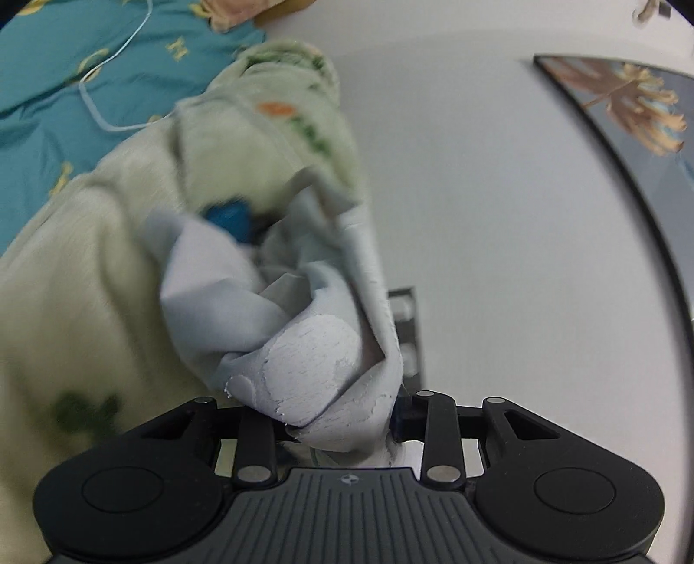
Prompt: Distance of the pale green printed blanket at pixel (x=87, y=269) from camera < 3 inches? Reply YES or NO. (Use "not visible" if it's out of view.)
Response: NO

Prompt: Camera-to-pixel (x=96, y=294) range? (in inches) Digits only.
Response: 5

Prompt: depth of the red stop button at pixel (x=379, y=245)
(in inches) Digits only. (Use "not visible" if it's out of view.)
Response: not visible

